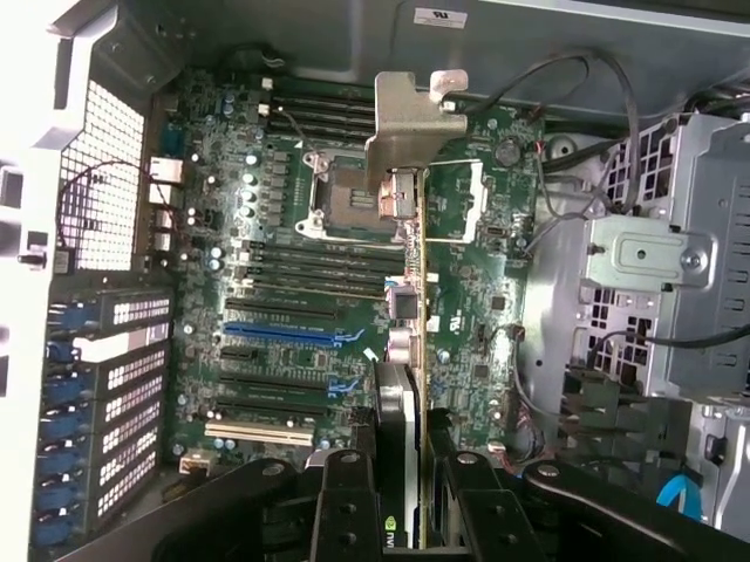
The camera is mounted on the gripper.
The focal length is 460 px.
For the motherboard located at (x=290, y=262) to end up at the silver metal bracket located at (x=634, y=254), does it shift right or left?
right
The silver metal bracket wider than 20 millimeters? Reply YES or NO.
YES
